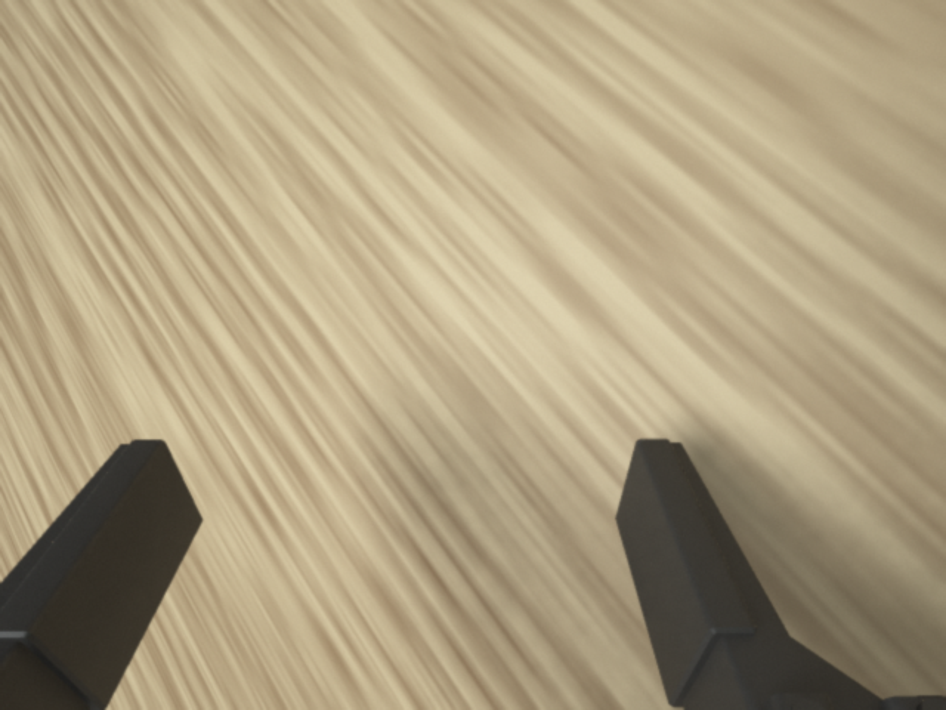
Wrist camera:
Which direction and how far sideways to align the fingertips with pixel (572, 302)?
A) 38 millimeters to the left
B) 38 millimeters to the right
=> B)
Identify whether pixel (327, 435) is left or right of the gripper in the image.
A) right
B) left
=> B)
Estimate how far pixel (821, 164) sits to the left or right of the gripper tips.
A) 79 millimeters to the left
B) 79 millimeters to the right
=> B)
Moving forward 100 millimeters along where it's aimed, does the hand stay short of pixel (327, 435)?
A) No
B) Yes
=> A)
